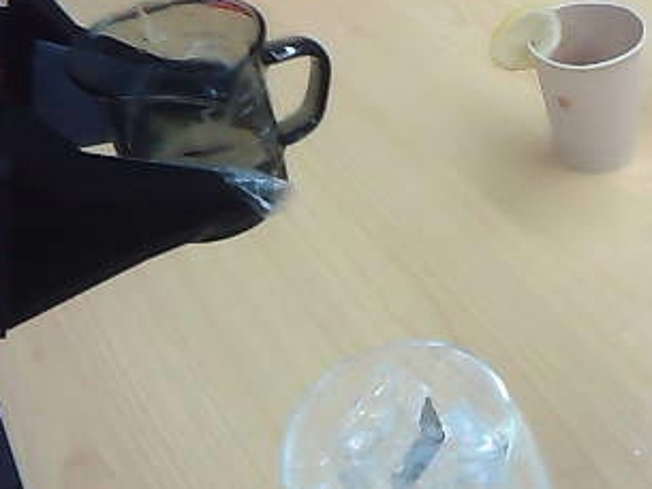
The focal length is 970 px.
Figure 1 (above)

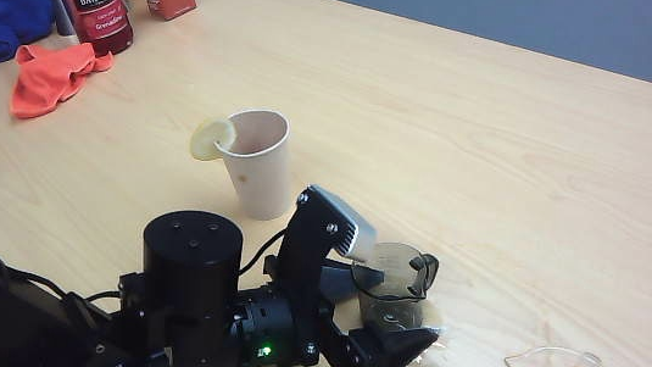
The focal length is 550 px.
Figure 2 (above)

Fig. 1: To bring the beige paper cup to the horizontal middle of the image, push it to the left.
